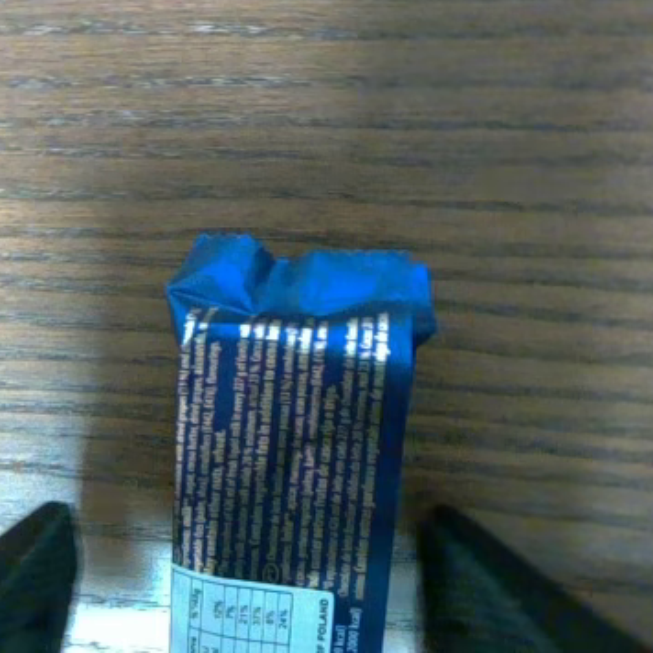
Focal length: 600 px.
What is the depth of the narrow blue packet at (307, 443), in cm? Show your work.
Actual span ≈ 3.1 cm
Edge pixels: (177, 443), (402, 443)
Apparent span = 402 - 177 = 225 px
Depth = focal length · actual span / apparent span = 600 · 3.1 / 225 = 8.3 cm
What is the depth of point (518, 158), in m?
0.09
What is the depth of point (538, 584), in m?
0.07
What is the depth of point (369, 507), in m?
0.08
